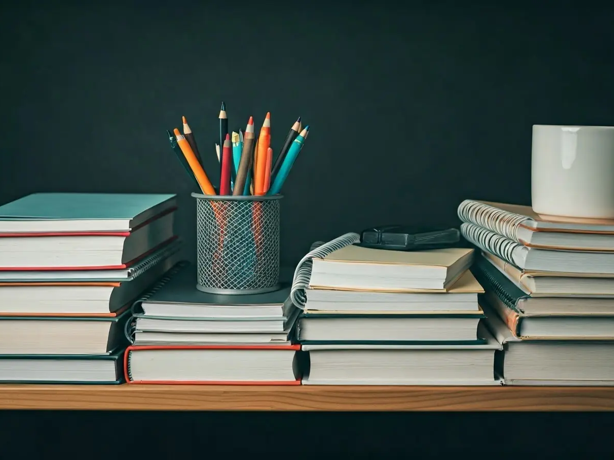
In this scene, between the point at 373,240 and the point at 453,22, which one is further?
the point at 453,22

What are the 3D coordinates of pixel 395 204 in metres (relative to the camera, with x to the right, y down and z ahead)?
(0.15, -0.04, 1.12)

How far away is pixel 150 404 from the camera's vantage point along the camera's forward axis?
75 cm

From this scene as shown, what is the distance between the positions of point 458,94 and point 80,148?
632 millimetres

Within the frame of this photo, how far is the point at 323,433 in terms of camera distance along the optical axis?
1172 millimetres

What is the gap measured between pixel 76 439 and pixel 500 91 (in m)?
0.94

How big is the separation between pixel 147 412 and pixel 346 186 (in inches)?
20.5

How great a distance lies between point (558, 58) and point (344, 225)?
44 centimetres

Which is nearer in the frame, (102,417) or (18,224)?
(18,224)

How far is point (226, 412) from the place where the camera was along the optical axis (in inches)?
45.7

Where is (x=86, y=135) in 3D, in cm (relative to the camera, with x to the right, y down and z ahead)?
(-37, -16, 112)

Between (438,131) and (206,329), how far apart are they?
550mm

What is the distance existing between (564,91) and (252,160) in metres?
0.55

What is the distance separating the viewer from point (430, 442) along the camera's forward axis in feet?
3.84

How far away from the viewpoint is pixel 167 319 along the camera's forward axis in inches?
30.1

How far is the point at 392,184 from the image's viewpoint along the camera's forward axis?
3.67ft

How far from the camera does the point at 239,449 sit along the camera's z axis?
1178 mm

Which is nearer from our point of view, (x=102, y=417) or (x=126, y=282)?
(x=126, y=282)

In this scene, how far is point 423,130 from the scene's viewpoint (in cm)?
111

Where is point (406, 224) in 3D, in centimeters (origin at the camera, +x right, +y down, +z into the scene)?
(17, -1, 113)

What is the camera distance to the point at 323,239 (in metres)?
1.14
